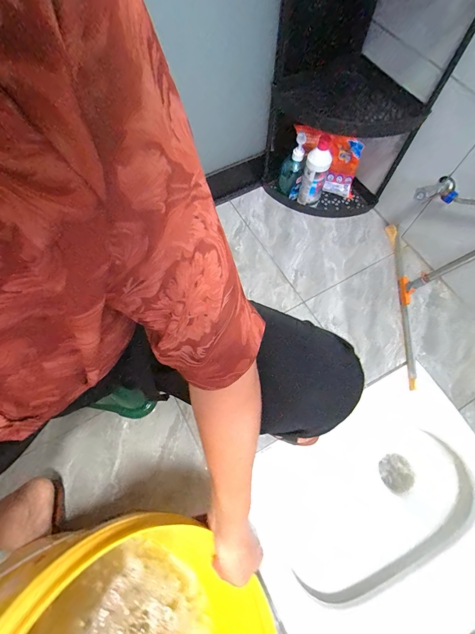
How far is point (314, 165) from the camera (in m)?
0.769
